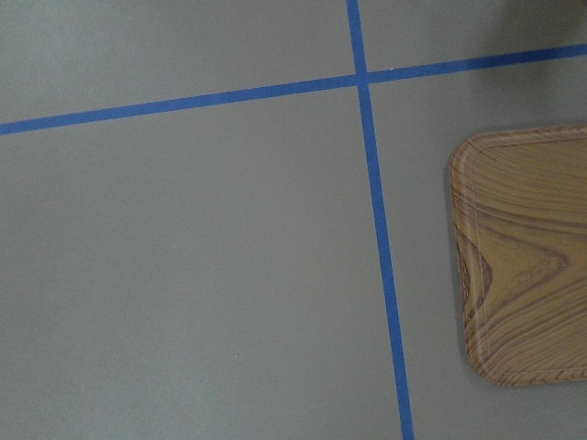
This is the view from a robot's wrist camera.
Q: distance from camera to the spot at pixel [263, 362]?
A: 382 mm.
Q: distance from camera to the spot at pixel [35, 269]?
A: 390 mm.
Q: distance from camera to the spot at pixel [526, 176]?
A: 358 mm.
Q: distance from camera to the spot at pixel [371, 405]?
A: 379 mm.
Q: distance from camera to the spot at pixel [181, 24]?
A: 385 mm.
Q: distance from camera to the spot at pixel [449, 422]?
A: 376 mm.
